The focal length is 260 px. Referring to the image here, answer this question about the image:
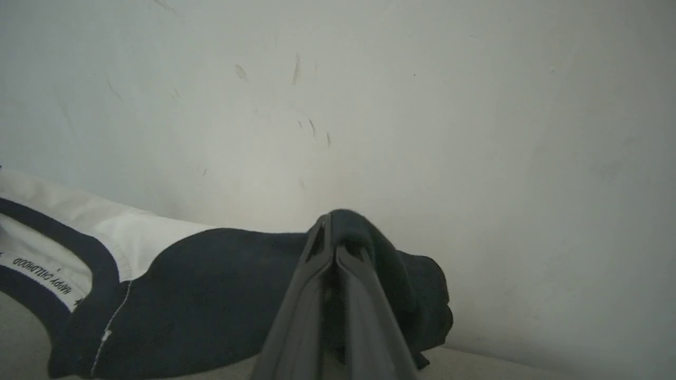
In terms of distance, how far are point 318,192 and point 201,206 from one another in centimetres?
17.9

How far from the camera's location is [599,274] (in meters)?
0.27

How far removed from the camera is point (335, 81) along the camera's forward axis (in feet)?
0.76

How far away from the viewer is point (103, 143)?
1.148 ft

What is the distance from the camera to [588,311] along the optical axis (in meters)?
0.29

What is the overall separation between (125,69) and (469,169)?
1.232 ft

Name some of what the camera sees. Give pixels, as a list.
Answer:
- garment [210, 285]

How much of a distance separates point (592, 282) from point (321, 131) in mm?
335

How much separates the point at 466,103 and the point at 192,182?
0.33 metres

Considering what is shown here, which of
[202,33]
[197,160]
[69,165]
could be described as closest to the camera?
[202,33]

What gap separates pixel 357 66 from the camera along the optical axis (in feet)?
0.73

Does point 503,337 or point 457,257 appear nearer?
point 457,257

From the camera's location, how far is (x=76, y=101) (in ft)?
1.06

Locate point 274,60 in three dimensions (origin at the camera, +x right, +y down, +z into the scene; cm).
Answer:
(-5.6, -11.9, 23.9)

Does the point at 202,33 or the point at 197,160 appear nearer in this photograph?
the point at 202,33

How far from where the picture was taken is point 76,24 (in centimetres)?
26.7

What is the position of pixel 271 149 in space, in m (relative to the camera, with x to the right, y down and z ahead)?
(-0.070, -0.044, 0.285)

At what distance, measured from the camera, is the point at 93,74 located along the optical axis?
29.5 centimetres
